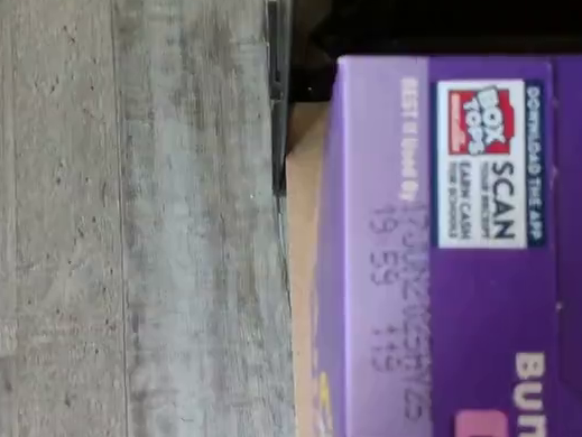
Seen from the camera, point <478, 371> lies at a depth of 96 millimetres.
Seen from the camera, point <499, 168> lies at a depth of 99 millimetres.
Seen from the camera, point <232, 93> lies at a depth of 382 millimetres.
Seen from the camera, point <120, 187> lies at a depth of 373 millimetres.
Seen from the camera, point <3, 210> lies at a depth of 369 millimetres.
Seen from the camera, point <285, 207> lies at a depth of 376 millimetres.
